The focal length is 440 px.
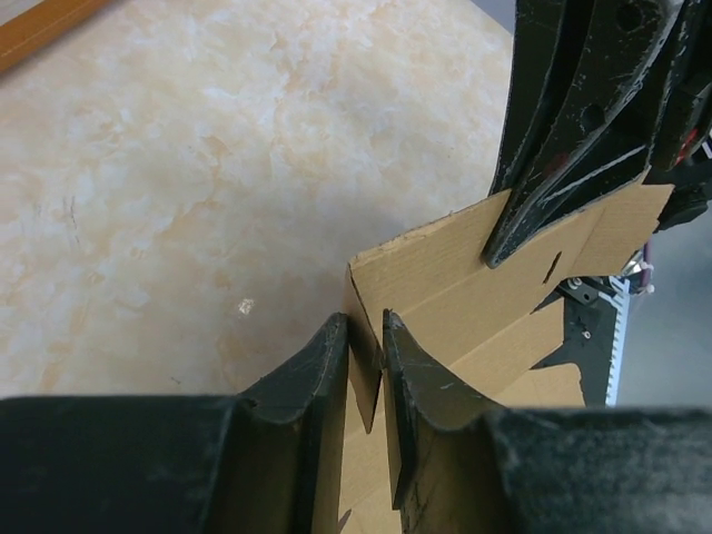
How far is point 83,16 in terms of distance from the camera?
0.319m

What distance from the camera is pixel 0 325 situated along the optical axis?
9.61 inches

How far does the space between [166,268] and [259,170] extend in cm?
10.9

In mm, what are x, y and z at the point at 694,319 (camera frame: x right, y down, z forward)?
(394, 62, 508)

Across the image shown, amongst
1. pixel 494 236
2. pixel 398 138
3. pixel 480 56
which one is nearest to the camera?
pixel 494 236

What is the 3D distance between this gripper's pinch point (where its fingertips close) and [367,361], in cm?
1.3

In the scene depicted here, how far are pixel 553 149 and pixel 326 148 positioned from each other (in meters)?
0.256

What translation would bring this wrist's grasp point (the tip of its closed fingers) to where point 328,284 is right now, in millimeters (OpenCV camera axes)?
(-26, -6, 188)

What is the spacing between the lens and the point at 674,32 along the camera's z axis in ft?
0.402

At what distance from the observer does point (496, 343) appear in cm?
29.0

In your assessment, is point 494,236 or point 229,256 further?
point 229,256

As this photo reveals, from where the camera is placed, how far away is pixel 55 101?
11.93 inches

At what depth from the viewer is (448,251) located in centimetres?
17.3

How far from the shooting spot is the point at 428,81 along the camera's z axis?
47.8cm

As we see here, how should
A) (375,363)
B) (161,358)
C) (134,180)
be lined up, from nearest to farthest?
(375,363) < (161,358) < (134,180)

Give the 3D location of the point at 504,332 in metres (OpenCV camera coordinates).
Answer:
(0.096, 0.043, 0.291)

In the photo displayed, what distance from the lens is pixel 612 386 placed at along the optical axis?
0.411m

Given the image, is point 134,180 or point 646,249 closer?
point 134,180

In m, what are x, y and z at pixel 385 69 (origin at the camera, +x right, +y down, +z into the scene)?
(0.025, -0.209, 0.457)

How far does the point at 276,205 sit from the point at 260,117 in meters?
0.085

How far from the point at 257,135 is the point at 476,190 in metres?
0.222

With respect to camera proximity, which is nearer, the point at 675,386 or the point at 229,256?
the point at 229,256

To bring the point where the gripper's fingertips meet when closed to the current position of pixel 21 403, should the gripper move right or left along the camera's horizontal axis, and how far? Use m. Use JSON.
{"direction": "left", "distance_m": 0.028}

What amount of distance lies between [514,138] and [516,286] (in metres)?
0.109

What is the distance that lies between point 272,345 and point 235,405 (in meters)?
0.274

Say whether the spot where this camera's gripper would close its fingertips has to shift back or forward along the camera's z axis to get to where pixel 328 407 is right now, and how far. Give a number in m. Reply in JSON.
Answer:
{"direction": "back", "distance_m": 0.073}

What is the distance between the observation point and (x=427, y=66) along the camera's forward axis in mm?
487
